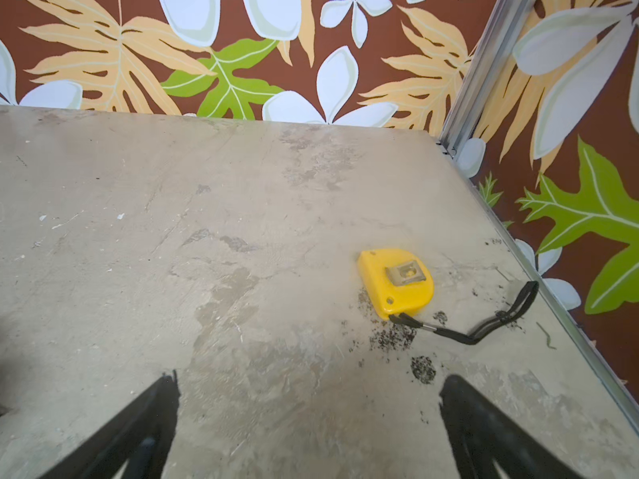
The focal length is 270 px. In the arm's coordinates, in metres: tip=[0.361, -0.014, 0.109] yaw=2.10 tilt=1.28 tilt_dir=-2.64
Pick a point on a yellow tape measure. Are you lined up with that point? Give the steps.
Yellow tape measure: pixel (396, 282)
Going straight down, the gripper lands at: (297, 453)
Error right in the image ≈ 0.077 m
Error up in the image ≈ 0.103 m
Image right, in the arm's axes = (cos(yaw), sin(yaw)) = (cos(2.10), sin(2.10)) = (-0.505, 0.863)
Image up, in the arm's axes = (-sin(yaw), cos(yaw)) = (-0.863, -0.505)
Move = error right * image right + error up * image up = 0.077 * (-0.505, 0.863) + 0.103 * (-0.863, -0.505) = (-0.128, 0.014) m
Goal = tip + move = (0.361, -0.014) + (-0.128, 0.014) = (0.233, 0.000) m
Distance to move = sqrt((-0.128)^2 + 0.014^2) = 0.129 m
Lined up (within 0.02 m)? 0.129 >= 0.02, so no
